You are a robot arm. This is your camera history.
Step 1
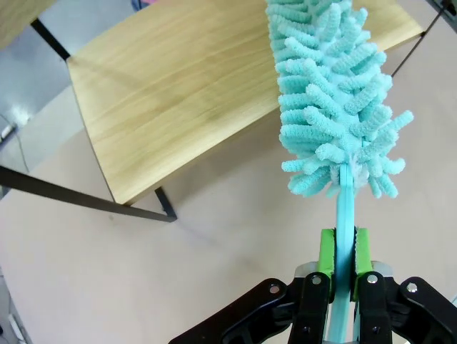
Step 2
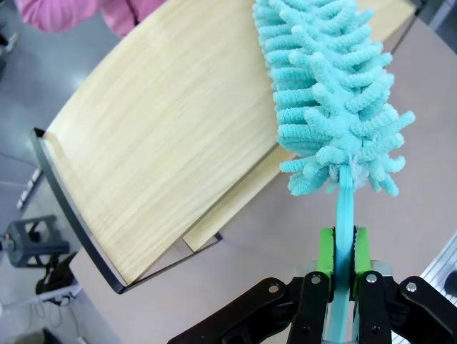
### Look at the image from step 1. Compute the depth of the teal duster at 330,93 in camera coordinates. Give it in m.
0.141 m

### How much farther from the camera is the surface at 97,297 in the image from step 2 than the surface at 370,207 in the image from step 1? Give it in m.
0.070 m

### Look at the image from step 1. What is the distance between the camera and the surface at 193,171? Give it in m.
0.352 m

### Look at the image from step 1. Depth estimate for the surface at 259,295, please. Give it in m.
0.105 m

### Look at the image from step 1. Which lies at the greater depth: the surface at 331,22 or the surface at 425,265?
the surface at 425,265

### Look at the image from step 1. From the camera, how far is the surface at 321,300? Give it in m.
0.094 m

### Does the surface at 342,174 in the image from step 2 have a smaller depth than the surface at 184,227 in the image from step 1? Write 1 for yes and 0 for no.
1

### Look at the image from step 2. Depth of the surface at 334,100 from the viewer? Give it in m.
0.132 m

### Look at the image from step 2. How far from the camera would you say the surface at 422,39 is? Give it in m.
0.513 m

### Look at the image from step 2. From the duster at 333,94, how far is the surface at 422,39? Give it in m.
0.719 m

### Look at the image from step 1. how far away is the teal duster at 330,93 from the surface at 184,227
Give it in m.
0.252 m

